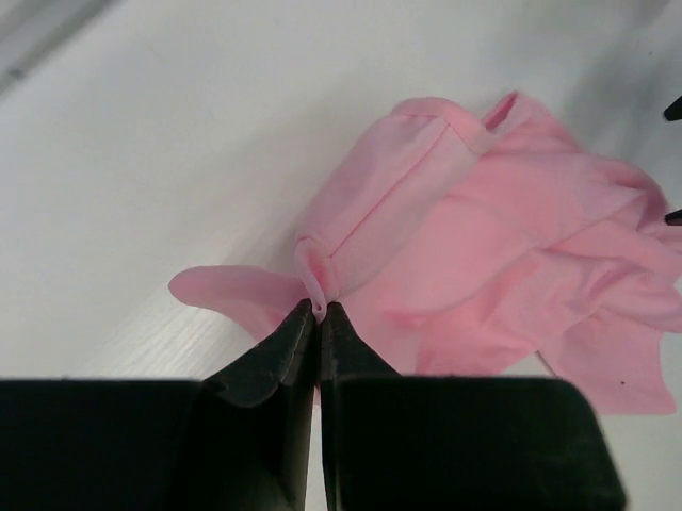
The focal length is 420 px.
Which is nearer to the camera, would you say: the point at [623, 200] or the point at [99, 259]?
Answer: the point at [99, 259]
Which is nearer to the camera, would you say: the point at [217, 64] or the point at [569, 102]?
Answer: the point at [217, 64]
Which is nearer to the camera, would you say: the point at [638, 44] or the point at [30, 227]?
Answer: the point at [30, 227]
At what distance from the camera does the point at [579, 100] appear?
Answer: ~38.7 centimetres
Can you estimate how far the point at [579, 100] is from the point at [638, 44]?
Answer: ~9.5 centimetres
Calculate the distance from the point at [569, 102] to the point at [623, 200].
Answer: ~10.9 centimetres
